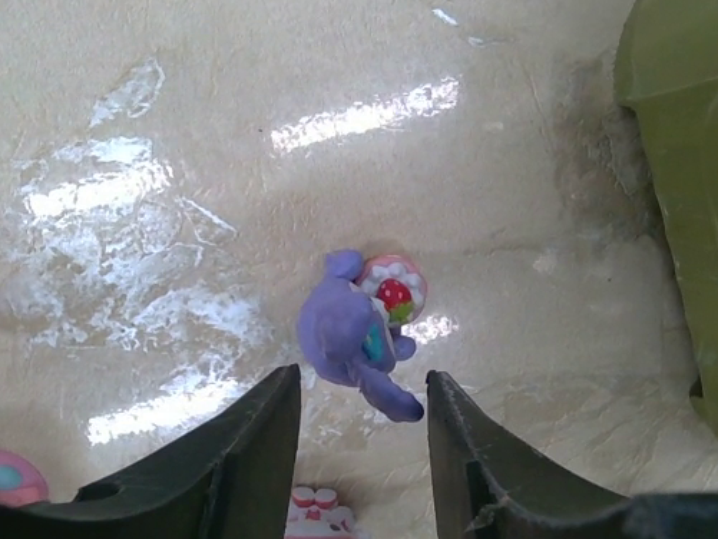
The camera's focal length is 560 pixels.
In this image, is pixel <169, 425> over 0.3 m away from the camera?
no

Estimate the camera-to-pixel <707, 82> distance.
I'd estimate 0.148 m.

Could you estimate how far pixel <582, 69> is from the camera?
0.214 m from the camera.

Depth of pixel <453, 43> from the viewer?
Maybe 0.211 m.

